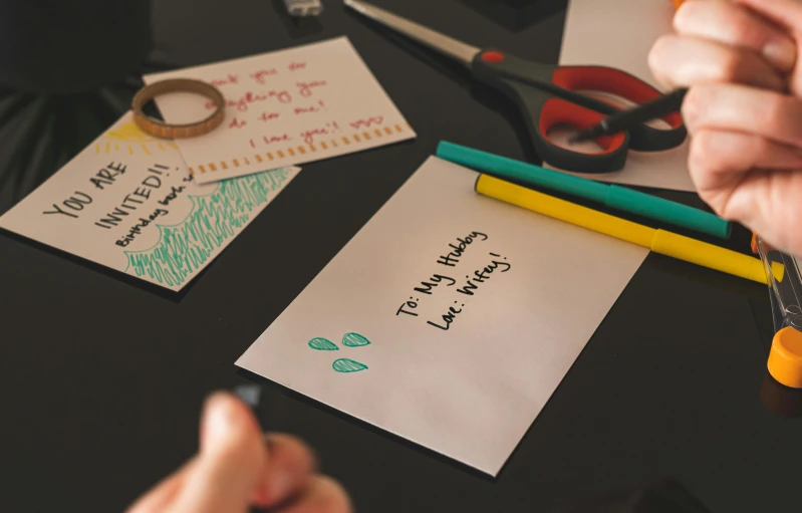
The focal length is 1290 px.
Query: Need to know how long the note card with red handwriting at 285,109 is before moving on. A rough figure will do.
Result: 126 millimetres
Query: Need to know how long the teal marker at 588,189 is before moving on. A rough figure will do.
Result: 158 millimetres
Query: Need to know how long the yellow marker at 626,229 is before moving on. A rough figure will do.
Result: 160 millimetres
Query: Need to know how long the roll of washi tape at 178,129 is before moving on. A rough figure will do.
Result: 51 millimetres
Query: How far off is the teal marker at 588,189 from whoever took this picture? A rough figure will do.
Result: 672 millimetres
